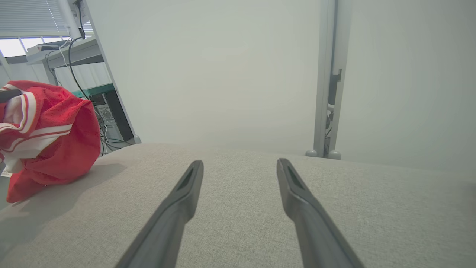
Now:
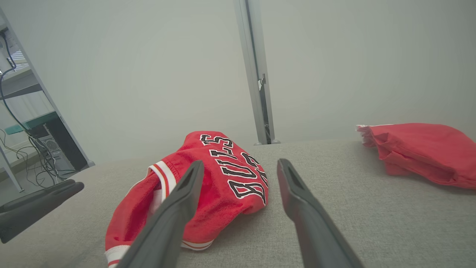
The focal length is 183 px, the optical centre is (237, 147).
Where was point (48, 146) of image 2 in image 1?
[104, 114]
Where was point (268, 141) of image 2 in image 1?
[325, 151]
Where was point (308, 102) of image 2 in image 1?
[391, 112]
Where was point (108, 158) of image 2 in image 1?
[152, 136]
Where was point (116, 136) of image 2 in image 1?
[163, 116]
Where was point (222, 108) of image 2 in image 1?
[279, 103]
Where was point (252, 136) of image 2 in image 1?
[307, 141]
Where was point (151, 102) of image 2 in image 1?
[203, 87]
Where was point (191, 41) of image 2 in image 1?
[259, 22]
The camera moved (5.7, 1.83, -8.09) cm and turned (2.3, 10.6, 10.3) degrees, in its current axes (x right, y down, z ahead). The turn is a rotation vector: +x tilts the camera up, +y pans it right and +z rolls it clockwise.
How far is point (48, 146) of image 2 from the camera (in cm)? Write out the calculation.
In image 1: (104, 114)
Lens distortion: too large to triangulate
Estimated depth ≈ 145.0 cm
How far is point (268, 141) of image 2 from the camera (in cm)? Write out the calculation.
In image 1: (325, 151)
Lens distortion: small
Corrected for the turn = (325, 151) rotated by (-2.3, -10.6, -10.3) degrees = (286, 146)
Disparity in x = 286 − 268 = 18 px
Pixels from centre = 286 − 237 = 49 px
Depth = (focal length × move right − pixels from centre × move ahead) ÷ disparity = (183 × 5.7 − 49 × (-8.09)) ÷ 18 = (1043.1 − (-396.41)) ÷ 18 = 1439.51 ÷ 18 = 80.0 cm
